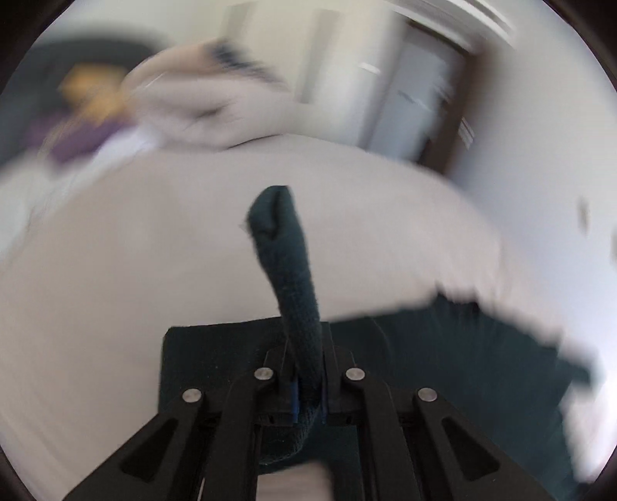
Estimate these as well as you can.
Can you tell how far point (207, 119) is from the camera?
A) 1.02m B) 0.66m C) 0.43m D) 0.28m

B) 0.66m

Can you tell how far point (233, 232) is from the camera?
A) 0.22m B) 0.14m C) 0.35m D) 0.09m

C) 0.35m

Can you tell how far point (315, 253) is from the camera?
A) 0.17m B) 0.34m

B) 0.34m

